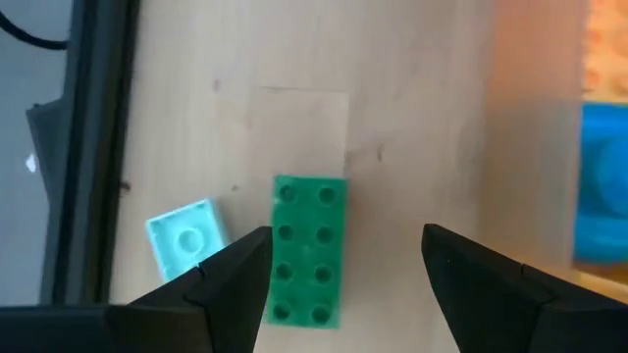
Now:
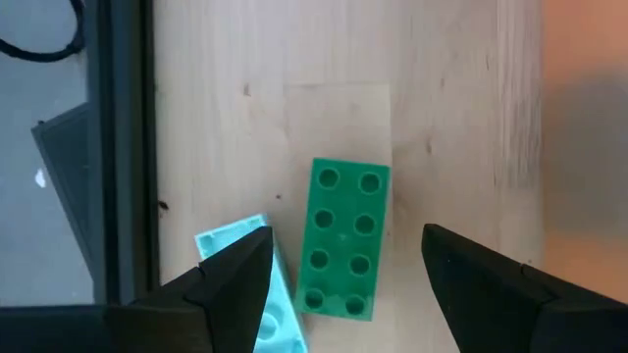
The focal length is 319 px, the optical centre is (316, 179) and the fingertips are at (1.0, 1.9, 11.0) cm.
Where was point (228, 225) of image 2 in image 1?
[176, 210]
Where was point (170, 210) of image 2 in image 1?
[131, 191]
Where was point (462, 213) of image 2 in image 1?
[408, 219]
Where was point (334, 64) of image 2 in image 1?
[299, 70]
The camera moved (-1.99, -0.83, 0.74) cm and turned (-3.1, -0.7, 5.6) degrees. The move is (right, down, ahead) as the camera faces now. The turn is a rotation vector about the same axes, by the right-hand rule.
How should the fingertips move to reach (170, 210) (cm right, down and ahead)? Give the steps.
Match in image 1: (131, 191)
Lens distortion: small
Without the rotation = (131, 191) rotated by (3.1, 0.7, -5.6) degrees = (138, 191)
Parallax in x = 138 - 170 = -32 px
Pixels from centre = 138 - 316 = -178 px
Depth = (focal length * move right - pixels from centre * move ahead) / parallax = (319 * (-1.99) - (-178) * 0.74) / (-32) = (-634.81 - (-131.72)) / (-32) = -503.09 / (-32) = 15.7 cm
Right of the camera = (x - centre x) * depth / focal length = (170 - 316) * 15.7 / 319 = -7.2 cm
Down from the camera = (y - centre y) * depth / focal length = (210 - 179) * 15.7 / 319 = 1.5 cm
Offset = (right, down, depth) - fingertips = (-7.2, 1.5, 15.7) - (1.0, 1.9, 11.0) = (-8.2, -0.4, 4.7) cm
Between the fingers? no
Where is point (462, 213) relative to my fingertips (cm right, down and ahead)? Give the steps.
Match in image 1: (408, 219)
Lens distortion: small
Without the rotation = (408, 219) rotated by (3.1, 0.7, -5.6) degrees = (414, 192)
Parallax in x = 414 - 462 = -48 px
Pixels from centre = 414 - 316 = 98 px
Depth = (focal length * move right - pixels from centre * move ahead) / parallax = (319 * (-1.99) - 98 * 0.74) / (-48) = (-634.81 - 72.52) / (-48) = -707.33 / (-48) = 14.7 cm
Right of the camera = (x - centre x) * depth / focal length = (462 - 316) * 14.7 / 319 = 6.7 cm
Down from the camera = (y - centre y) * depth / focal length = (213 - 179) * 14.7 / 319 = 1.6 cm
Offset = (right, down, depth) - fingertips = (6.7, 1.6, 14.7) - (1.0, 1.9, 11.0) = (5.7, -0.3, 3.7) cm
Between the fingers? no
